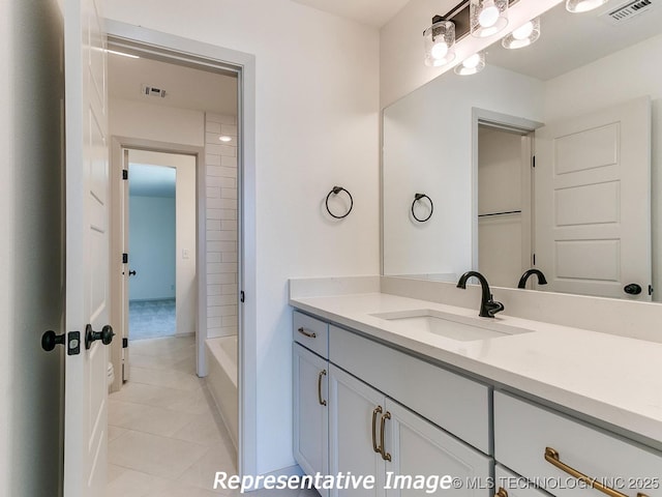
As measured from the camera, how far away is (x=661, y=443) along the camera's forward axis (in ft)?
1.73

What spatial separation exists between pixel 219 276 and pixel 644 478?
10.3ft

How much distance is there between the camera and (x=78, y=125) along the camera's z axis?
32.8 inches

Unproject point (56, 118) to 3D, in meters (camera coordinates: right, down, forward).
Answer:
(-0.88, -0.41, 1.10)

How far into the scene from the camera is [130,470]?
1837 millimetres

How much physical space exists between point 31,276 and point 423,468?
1.18 metres

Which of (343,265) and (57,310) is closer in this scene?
(57,310)

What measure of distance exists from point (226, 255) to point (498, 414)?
9.48 ft

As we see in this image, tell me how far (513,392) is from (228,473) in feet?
5.45

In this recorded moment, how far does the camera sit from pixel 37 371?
37.0 inches

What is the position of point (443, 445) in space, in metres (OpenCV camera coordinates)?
(0.29, 0.51, 0.90)

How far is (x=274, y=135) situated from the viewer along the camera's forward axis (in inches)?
70.3

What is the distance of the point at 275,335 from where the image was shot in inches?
70.1

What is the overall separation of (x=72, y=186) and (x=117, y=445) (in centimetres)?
193

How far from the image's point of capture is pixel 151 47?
60.4 inches

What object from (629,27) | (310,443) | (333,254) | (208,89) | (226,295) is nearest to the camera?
(629,27)

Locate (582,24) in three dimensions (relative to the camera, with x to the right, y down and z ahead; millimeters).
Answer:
(829, -737, 1140)

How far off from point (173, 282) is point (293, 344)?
7.53m

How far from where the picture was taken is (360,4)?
186 cm

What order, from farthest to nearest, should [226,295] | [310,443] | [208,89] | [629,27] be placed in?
[226,295], [208,89], [310,443], [629,27]

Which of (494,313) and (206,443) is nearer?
(494,313)

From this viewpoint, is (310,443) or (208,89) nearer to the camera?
(310,443)

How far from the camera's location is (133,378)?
3.11 m
